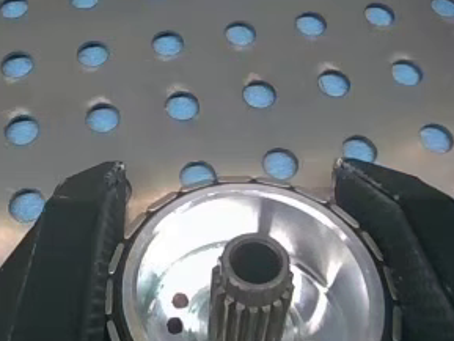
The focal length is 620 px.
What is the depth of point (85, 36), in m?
0.145
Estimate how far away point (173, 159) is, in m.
0.129
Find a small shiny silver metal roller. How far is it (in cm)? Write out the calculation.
Pixel: (253, 330)
Opposite edges: (109, 333), (391, 333)
Apparent span = 391 - 109 = 282 px
Real span ≈ 3.3 cm
Depth = focal length * real span / apparent span = 620 * 3.3 / 282 = 7.3 cm
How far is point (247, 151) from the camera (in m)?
0.130
